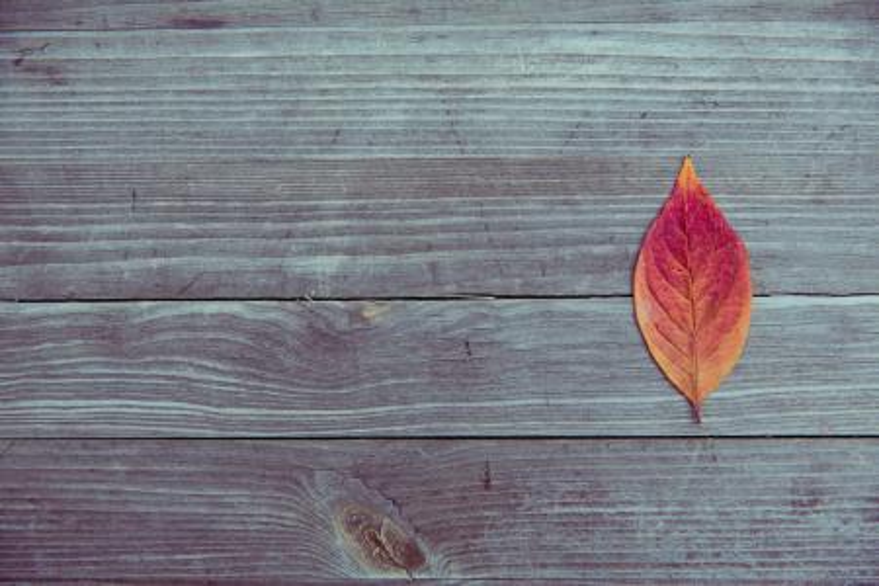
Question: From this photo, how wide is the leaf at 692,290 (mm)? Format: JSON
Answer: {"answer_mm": 33}

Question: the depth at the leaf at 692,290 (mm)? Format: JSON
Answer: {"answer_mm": 365}

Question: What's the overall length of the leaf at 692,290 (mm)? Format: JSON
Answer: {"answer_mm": 75}

